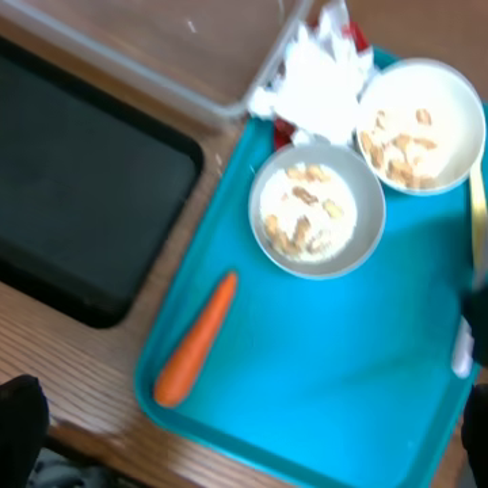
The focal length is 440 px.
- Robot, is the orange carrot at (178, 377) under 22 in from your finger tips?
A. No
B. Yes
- B
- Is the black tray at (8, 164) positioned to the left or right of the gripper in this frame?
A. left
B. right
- A
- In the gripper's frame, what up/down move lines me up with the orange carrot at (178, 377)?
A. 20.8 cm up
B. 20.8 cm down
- B
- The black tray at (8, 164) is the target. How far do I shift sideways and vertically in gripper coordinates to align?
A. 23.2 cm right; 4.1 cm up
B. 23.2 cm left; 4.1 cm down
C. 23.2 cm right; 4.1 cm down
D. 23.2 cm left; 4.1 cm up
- B
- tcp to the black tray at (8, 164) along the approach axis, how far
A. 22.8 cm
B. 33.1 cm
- B
